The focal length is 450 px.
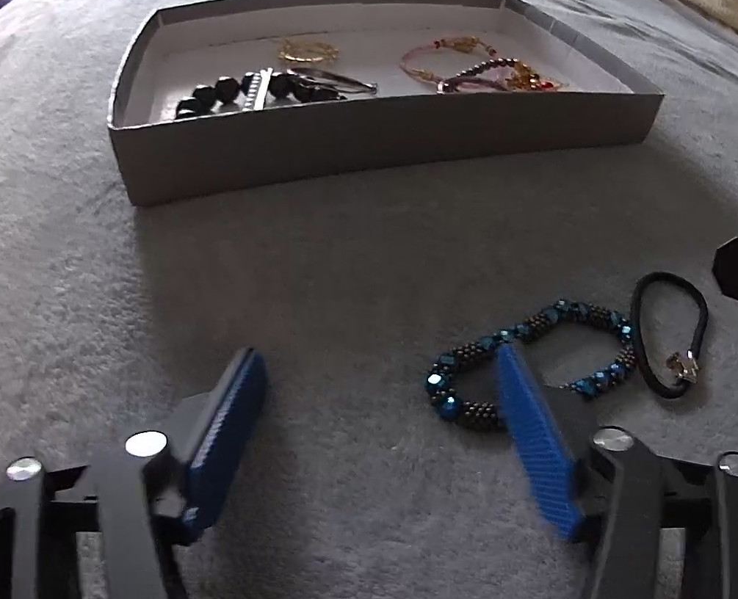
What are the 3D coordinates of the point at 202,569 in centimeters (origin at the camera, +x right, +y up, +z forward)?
(-3.8, -6.3, 8.5)

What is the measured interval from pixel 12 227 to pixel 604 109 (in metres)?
0.29

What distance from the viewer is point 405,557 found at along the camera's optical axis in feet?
0.30

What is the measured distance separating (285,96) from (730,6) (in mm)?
1031

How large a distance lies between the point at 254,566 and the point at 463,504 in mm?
51

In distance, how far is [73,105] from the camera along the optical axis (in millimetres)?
221

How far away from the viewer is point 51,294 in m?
0.13

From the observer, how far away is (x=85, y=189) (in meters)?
0.17

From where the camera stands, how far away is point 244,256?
151 mm

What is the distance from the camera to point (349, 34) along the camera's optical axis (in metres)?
0.29

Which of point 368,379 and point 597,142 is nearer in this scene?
point 368,379

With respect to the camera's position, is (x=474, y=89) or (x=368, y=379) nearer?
(x=368, y=379)

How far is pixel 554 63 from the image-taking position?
28.8cm

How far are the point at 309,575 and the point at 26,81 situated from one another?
0.37m

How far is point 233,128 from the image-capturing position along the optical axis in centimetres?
15.0

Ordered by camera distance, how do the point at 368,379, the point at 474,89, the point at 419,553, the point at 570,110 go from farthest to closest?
the point at 474,89 → the point at 570,110 → the point at 368,379 → the point at 419,553

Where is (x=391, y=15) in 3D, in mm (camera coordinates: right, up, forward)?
(17, 218, 300)

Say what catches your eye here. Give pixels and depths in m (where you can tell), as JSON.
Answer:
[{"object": "hair tie", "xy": [673, 336]}, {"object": "blue bracelet", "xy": [537, 324]}, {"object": "box", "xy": [382, 153], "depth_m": 0.180}]
